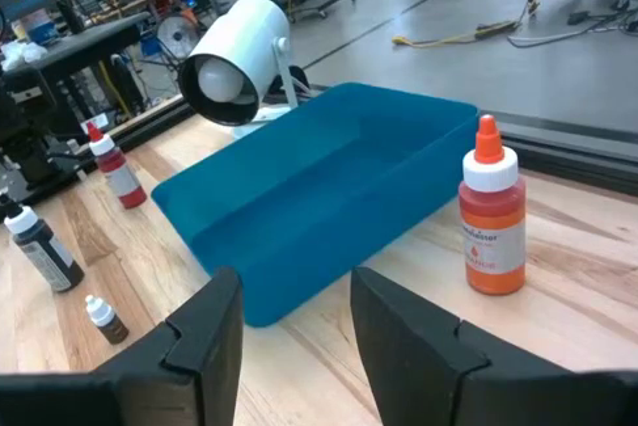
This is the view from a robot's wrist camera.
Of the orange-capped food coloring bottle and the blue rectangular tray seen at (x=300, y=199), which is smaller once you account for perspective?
orange-capped food coloring bottle
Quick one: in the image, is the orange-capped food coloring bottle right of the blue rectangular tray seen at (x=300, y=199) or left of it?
right
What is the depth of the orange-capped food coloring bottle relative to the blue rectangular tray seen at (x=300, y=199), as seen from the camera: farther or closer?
closer
